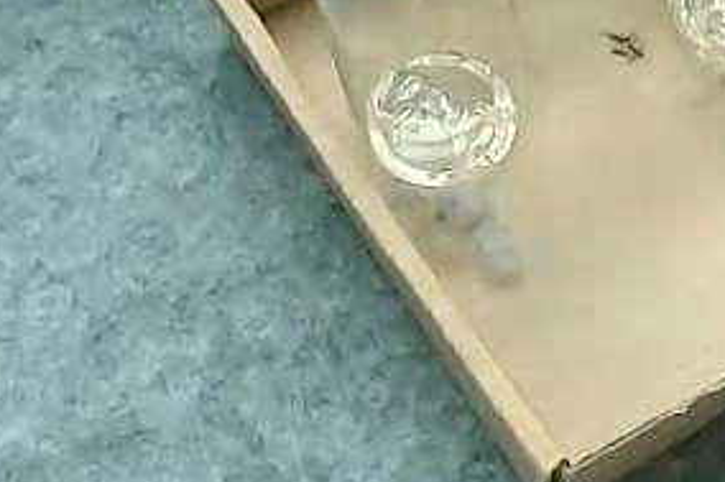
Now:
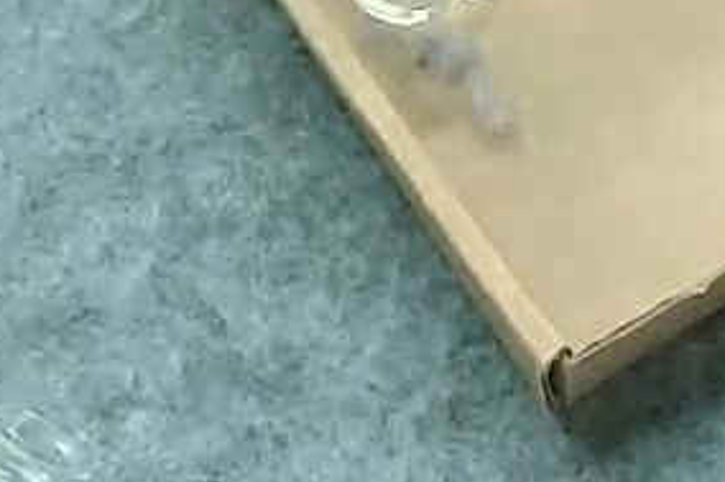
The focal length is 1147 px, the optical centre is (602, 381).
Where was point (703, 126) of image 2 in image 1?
[683, 271]
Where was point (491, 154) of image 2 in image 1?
[498, 293]
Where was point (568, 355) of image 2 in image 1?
[566, 466]
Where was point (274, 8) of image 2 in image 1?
[313, 170]
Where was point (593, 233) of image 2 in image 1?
[588, 363]
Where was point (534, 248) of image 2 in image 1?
[536, 376]
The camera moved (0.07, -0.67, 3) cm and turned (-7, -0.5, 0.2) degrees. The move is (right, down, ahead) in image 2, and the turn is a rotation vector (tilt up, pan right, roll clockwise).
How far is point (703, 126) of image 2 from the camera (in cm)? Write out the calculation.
Match in image 1: (683, 271)
Lens distortion: small
With the camera's turn undone = (683, 271) rotated by (7, 0.5, -0.2) degrees = (694, 127)
Shift in x = 694 - 703 = -9 px, too small to triangulate
Estimated depth ≈ 23.4 cm
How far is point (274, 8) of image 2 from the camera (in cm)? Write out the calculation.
Match in image 1: (313, 170)
Lens distortion: small
With the camera's turn undone = (313, 170) rotated by (7, 0.5, -0.2) degrees = (314, 23)
Shift in x = 314 - 274 = 40 px
Pixels from centre = 314 - 602 = -288 px
Depth = (focal length × move right - pixels from centre × move ahead) / shift = (1147 × 0.07 - (-288) × 3) / 40 = (80.29 - (-864)) / 40 = 944.29 / 40 = 23.6 cm
